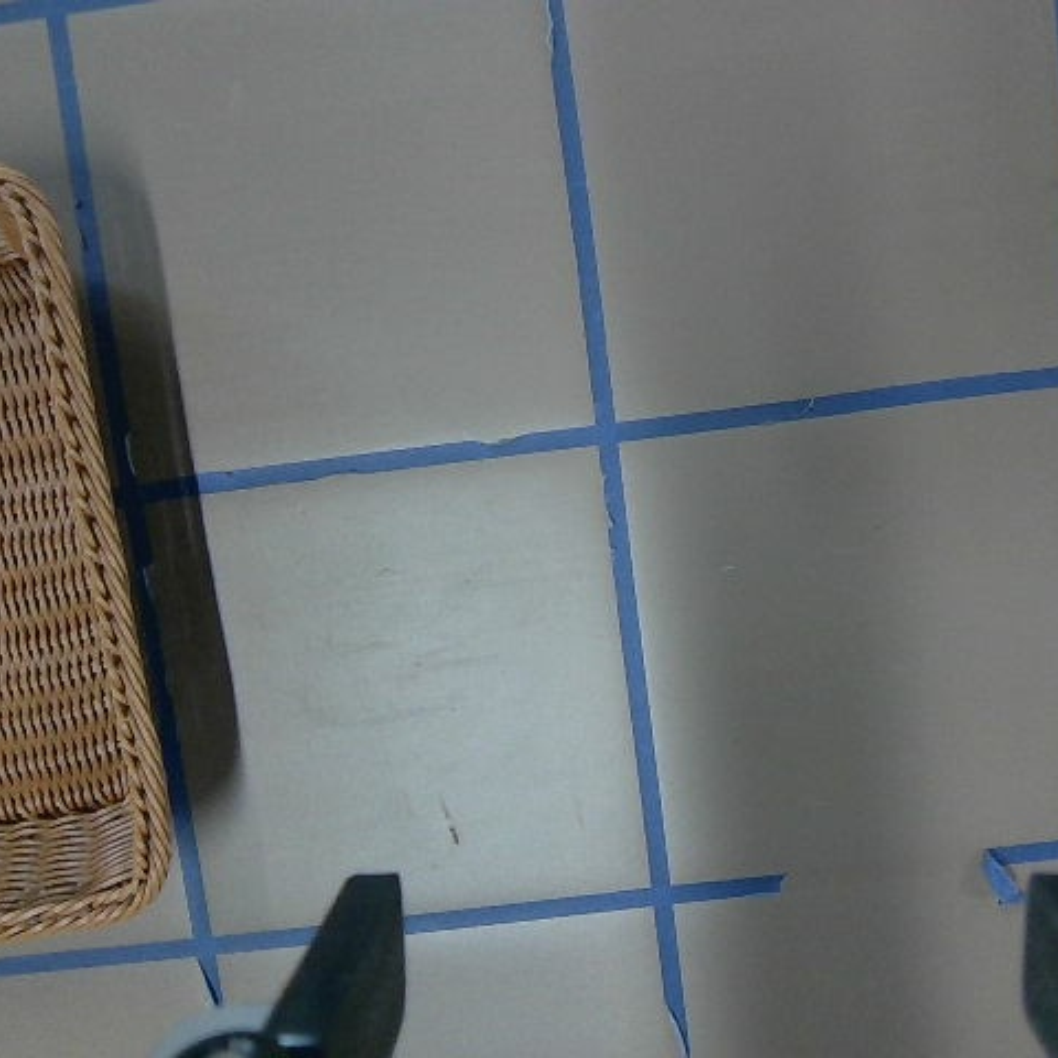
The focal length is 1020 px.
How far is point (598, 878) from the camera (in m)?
0.525
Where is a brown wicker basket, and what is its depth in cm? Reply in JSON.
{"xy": [40, 781], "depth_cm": 50.9}
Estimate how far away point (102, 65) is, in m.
0.491
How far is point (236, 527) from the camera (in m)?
0.511
